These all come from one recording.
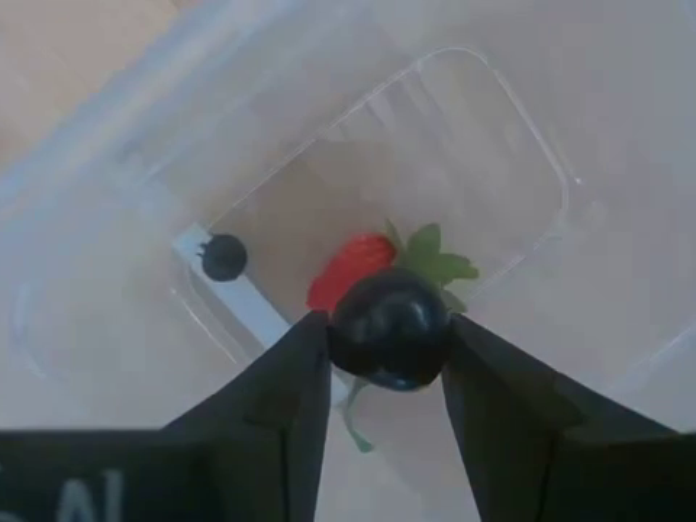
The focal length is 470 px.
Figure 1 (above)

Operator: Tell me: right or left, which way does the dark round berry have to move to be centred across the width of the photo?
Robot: right
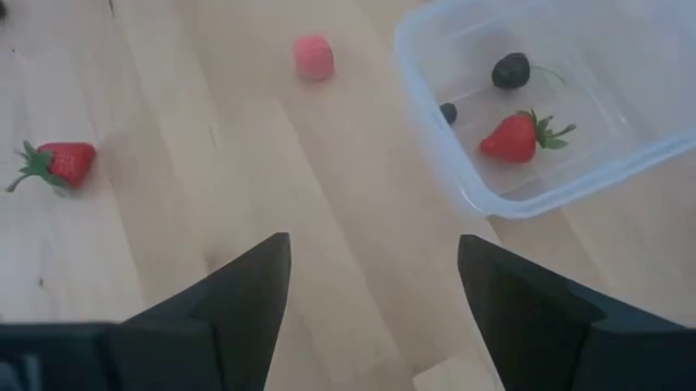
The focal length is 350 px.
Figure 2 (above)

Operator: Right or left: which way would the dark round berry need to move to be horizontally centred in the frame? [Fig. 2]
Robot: left
